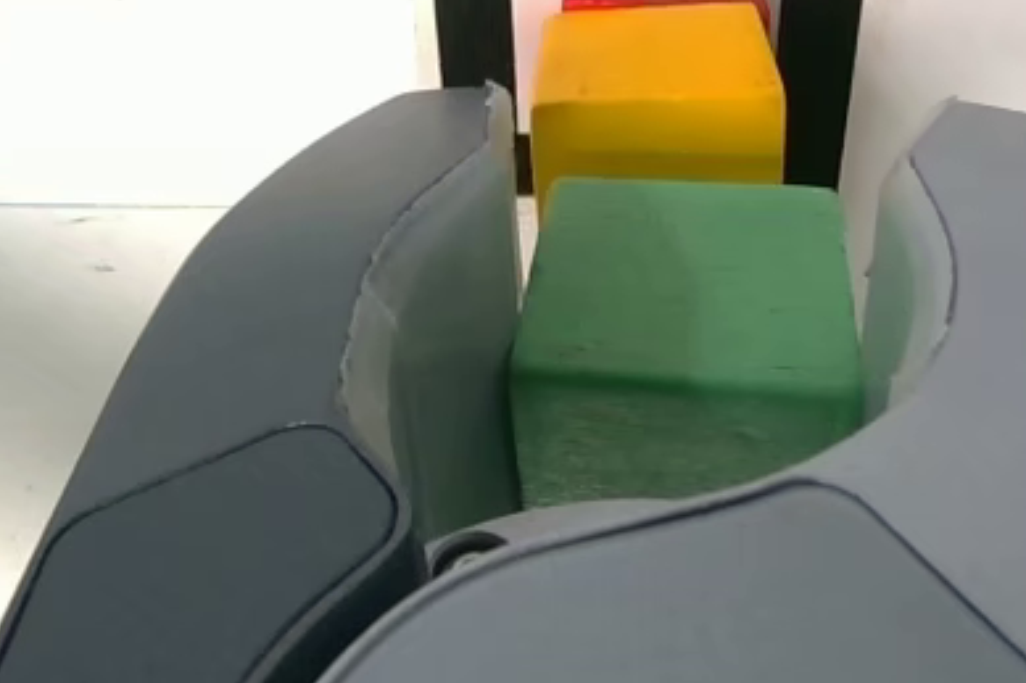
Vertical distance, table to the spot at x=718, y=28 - 5.1 cm.
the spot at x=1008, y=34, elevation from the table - 0.0 cm.
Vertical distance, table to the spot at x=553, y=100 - 7.6 cm.
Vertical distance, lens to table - 22.7 cm.
